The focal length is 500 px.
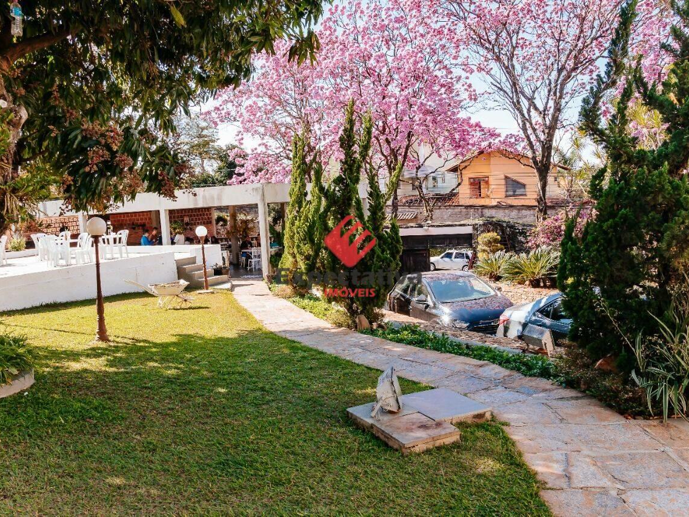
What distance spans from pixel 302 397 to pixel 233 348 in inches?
101

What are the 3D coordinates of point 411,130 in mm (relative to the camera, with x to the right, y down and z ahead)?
(2381, -4522, 17656)

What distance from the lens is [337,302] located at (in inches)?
382

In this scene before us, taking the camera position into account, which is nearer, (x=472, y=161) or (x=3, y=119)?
(x=3, y=119)

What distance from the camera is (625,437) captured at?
13.4ft

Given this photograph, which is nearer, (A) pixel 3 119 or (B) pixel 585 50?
(A) pixel 3 119

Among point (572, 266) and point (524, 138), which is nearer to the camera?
point (572, 266)

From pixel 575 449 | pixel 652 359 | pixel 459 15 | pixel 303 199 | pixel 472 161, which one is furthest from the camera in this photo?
pixel 472 161

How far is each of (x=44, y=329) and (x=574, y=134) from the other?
53.8ft

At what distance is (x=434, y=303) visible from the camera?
10206 millimetres

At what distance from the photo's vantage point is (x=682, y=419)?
173 inches

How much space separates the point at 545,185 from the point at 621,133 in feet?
41.1

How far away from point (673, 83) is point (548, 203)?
1859cm

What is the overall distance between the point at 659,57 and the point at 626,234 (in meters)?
12.9

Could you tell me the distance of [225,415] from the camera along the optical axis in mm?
4687

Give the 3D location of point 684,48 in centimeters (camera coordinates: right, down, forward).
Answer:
(345, -213, 505)

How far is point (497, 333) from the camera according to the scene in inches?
357

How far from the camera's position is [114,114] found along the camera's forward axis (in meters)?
7.42

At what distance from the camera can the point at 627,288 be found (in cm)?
495

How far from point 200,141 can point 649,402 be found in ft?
92.6

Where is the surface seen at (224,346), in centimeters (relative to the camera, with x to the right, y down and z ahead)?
(-183, 134, 764)

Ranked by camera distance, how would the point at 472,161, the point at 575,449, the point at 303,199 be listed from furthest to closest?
the point at 472,161
the point at 303,199
the point at 575,449

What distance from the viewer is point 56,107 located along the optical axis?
5.41 meters
